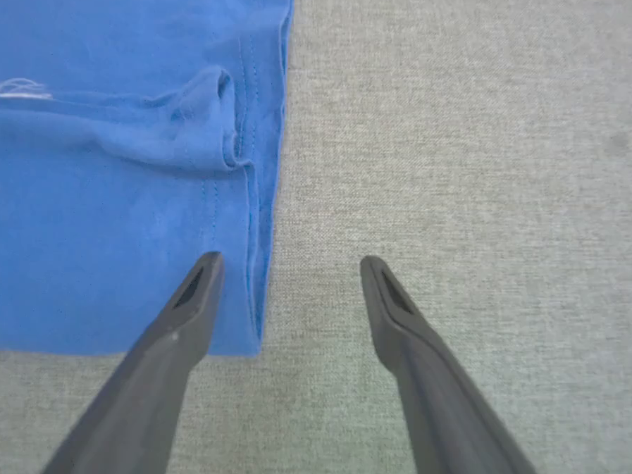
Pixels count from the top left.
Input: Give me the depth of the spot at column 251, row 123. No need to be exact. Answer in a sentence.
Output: In this image, the depth of the spot at column 251, row 123 is roughly 13 cm.
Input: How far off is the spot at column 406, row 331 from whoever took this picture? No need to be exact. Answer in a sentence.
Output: The camera depth at the spot at column 406, row 331 is 8 cm.
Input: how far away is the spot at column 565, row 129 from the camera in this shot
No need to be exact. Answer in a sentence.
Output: From the viewpoint of this photo, the spot at column 565, row 129 is 15 cm away.
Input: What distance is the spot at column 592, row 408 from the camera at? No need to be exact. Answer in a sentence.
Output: In this image, the depth of the spot at column 592, row 408 is roughly 13 cm.
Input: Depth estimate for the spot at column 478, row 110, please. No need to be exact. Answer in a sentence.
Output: The camera is separated from the spot at column 478, row 110 by 15 cm.
